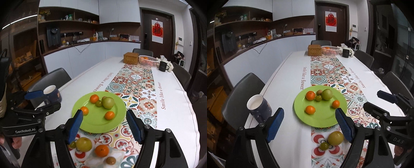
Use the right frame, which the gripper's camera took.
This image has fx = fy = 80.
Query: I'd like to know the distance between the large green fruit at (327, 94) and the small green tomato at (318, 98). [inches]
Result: 1.5
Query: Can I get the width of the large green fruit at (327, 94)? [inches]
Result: 1.9
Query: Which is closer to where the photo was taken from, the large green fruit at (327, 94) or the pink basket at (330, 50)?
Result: large green fruit
